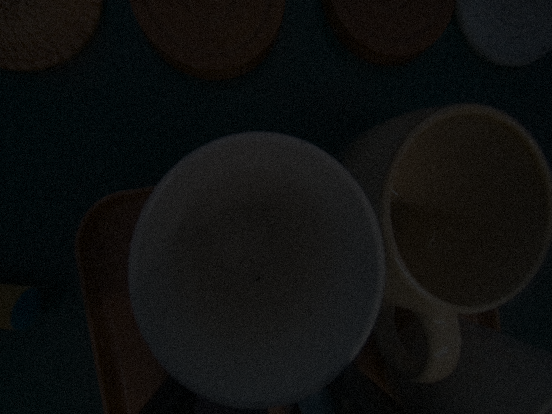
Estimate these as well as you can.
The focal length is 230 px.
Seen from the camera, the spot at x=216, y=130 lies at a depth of 0.18 meters.
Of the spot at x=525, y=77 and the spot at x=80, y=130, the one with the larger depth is the spot at x=525, y=77.
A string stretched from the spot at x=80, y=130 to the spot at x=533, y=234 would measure 0.26 meters.
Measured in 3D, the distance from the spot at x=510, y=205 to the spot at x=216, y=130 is 0.17 meters.
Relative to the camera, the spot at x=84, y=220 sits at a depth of 0.14 meters.
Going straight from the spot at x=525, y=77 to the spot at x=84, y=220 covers 0.36 meters.
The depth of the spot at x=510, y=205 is 0.12 meters.
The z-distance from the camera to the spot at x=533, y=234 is 0.11 meters.
